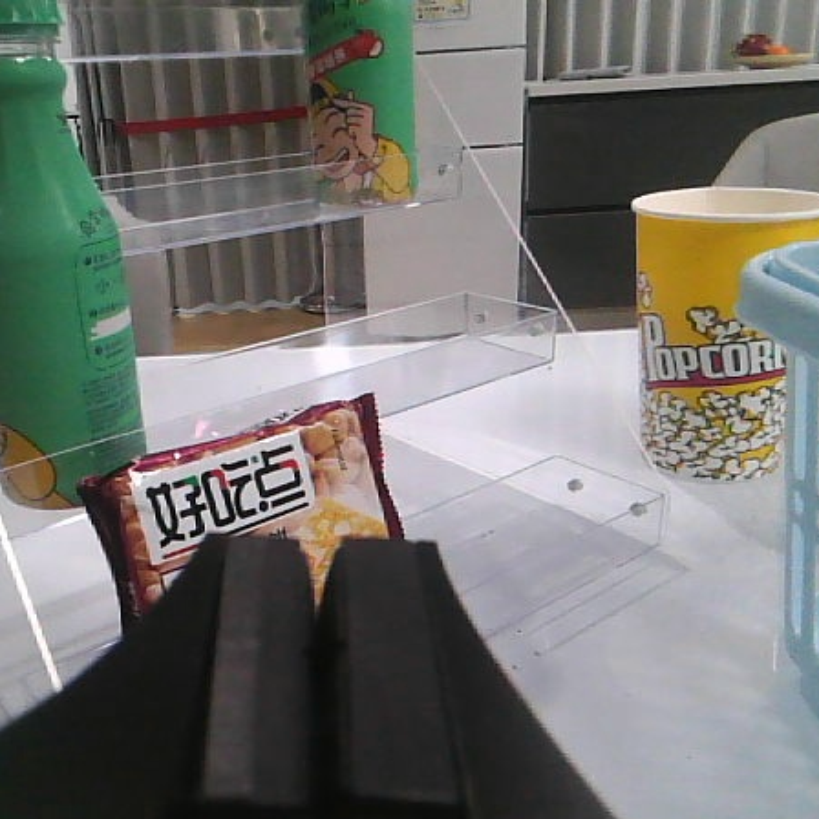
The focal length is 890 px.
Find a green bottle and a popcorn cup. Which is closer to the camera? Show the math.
Green bottle: at (37, 242), depth: about 34.6 cm
Popcorn cup: at (712, 370), depth: about 56.0 cm
Compare the depths: 34.6 < 56.0
Closer to the camera: green bottle
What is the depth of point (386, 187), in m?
0.534
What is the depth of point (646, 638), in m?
0.439
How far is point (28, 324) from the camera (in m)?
0.356
